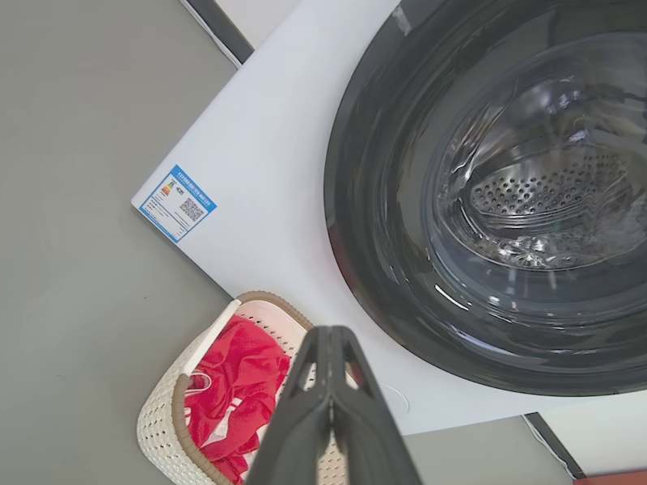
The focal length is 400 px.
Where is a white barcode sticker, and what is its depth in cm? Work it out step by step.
Pixel: (177, 204)
Opposite edges: (157, 187), (195, 224)
Size in the image = sqrt((195 - 157)^2 + (224 - 187)^2) = 53 px
True size ≈ 7.0 cm
Depth = focal length * true size / size in the image = 400 * 7.0 / 53 = 52.8 cm
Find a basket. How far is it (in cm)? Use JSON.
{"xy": [170, 449], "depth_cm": 38.8}
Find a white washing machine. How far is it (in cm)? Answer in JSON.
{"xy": [529, 184], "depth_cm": 43.1}
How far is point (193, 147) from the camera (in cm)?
47.5
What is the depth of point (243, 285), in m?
0.609
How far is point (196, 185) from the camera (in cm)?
51.1
